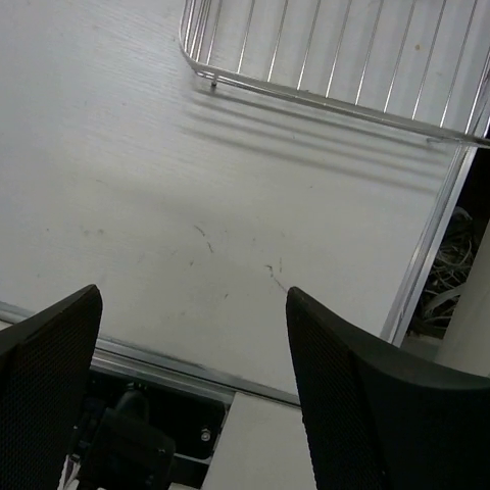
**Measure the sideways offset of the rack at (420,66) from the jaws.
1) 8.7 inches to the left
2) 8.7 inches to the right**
2

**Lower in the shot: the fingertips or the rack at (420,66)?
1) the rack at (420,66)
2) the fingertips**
2

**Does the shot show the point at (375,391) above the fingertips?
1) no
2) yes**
1

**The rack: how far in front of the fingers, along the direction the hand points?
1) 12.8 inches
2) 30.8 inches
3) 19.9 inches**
1

